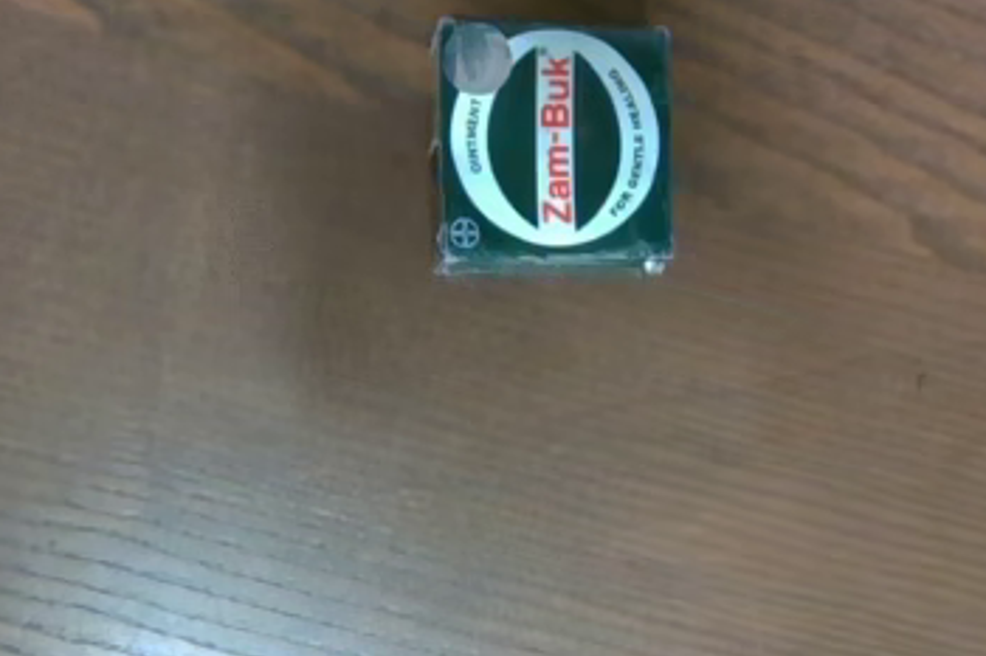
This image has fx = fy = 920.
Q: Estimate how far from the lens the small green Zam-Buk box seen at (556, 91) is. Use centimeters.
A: 23.9 cm
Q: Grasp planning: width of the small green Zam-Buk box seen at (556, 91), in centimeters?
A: 6.2 cm
